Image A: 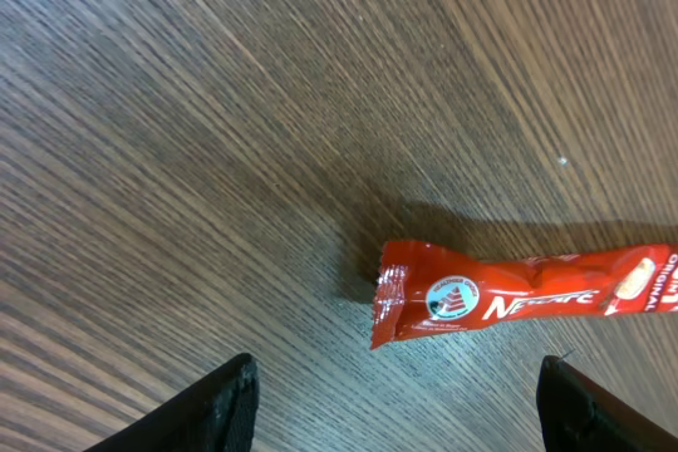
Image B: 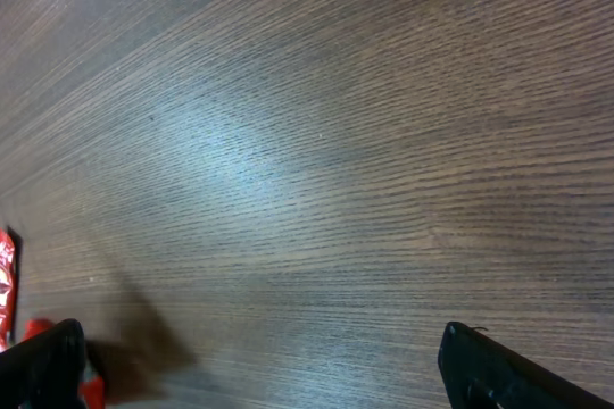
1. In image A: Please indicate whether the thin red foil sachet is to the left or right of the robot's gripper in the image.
Right
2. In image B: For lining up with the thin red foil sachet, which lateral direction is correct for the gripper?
Left
